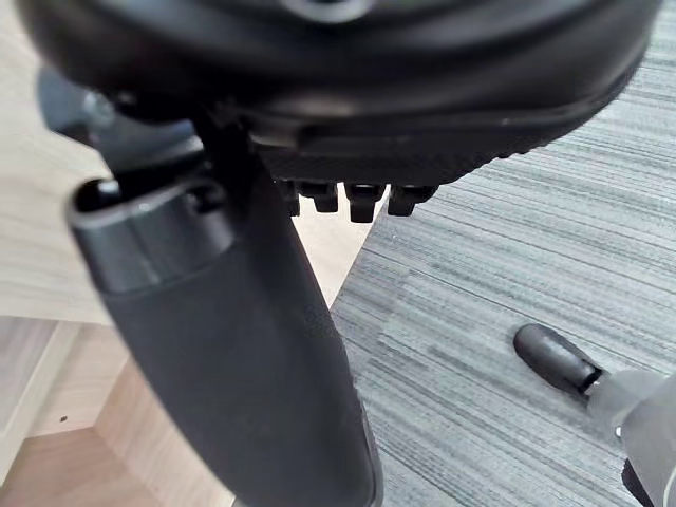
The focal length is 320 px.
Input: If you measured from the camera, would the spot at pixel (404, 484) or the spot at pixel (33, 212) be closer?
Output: The spot at pixel (33, 212).
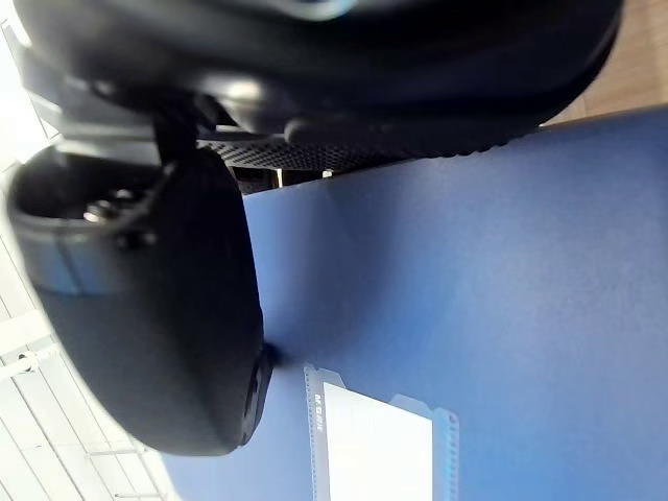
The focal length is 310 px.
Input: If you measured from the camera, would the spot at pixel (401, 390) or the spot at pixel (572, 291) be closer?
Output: The spot at pixel (572, 291).
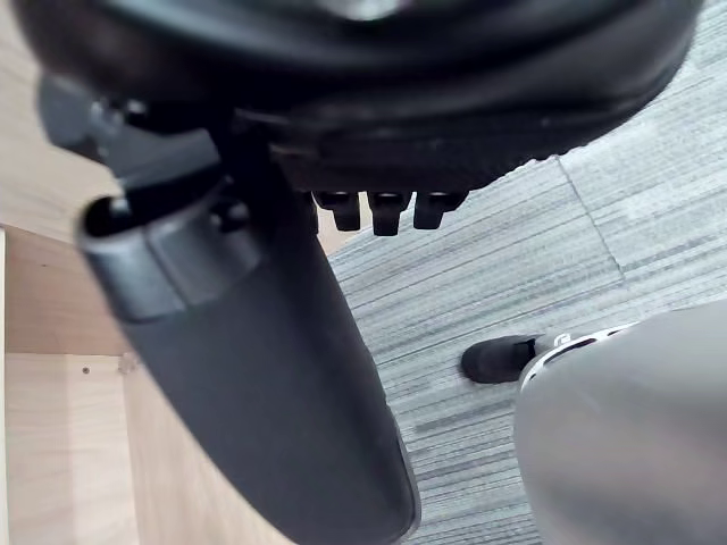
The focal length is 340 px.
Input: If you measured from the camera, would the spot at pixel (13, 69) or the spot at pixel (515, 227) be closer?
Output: The spot at pixel (13, 69).
